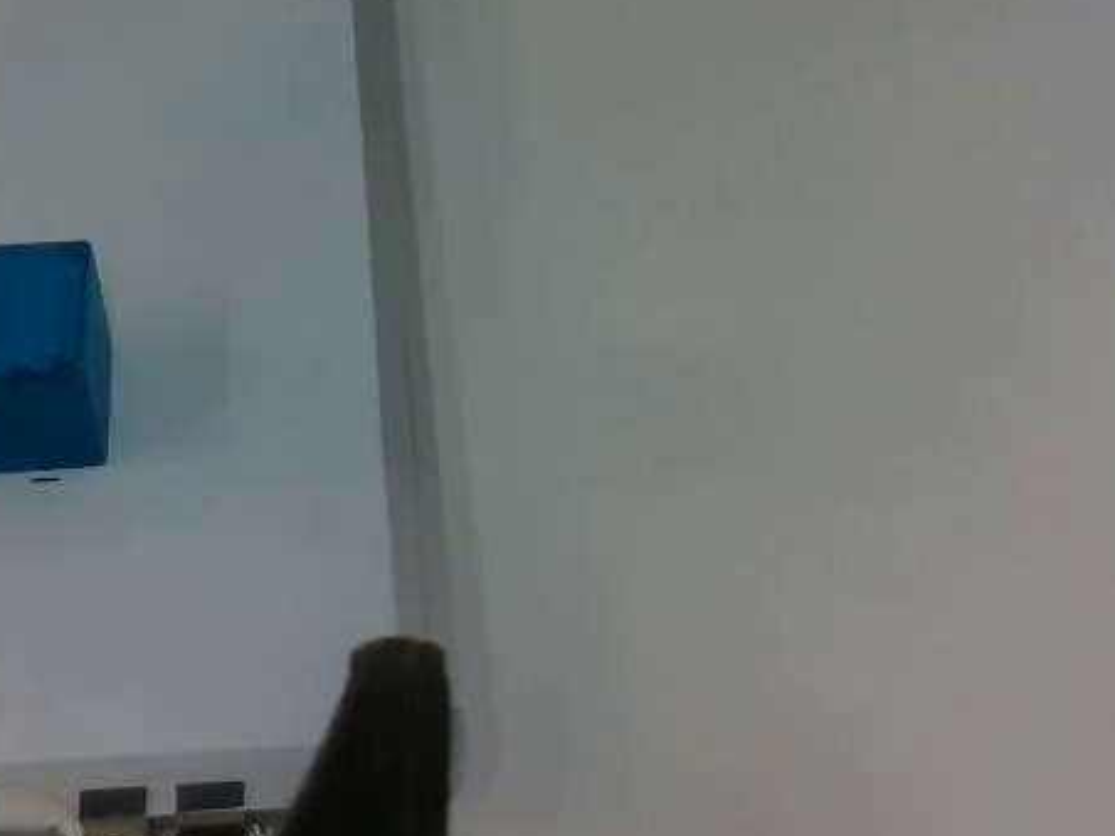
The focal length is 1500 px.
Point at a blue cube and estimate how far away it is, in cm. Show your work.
Pixel: (11, 361)
Edges: (5, 245), (16, 471)
Size in pixels = sqrt((16 - 5)^2 + (471 - 245)^2) = 226 px
Real size: about 6.7 cm
Depth = focal length * real size / size in pixels = 1500 * 6.7 / 226 = 44.5 cm
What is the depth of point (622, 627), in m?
0.42
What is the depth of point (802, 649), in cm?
41.4
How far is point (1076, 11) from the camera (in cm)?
58.9
